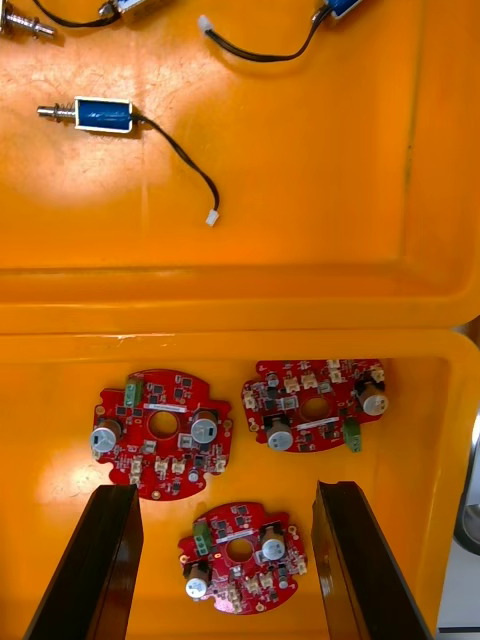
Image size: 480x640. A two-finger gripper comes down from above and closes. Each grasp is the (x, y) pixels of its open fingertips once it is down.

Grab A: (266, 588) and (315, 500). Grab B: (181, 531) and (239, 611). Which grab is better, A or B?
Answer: B

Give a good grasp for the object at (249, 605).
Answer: [[259, 505], [318, 584]]

